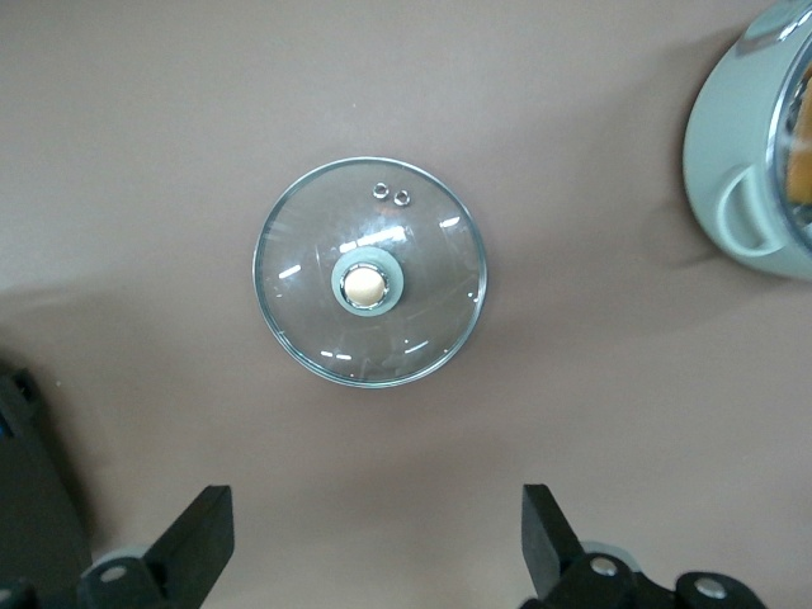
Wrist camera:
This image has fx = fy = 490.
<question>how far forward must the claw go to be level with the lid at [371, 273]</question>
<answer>29.6 cm</answer>
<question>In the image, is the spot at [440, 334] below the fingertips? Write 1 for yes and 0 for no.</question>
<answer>0</answer>
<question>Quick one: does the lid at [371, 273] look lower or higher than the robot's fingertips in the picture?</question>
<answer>higher</answer>
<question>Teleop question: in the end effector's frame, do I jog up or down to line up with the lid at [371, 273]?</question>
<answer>up</answer>
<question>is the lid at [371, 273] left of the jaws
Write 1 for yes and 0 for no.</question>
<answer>1</answer>
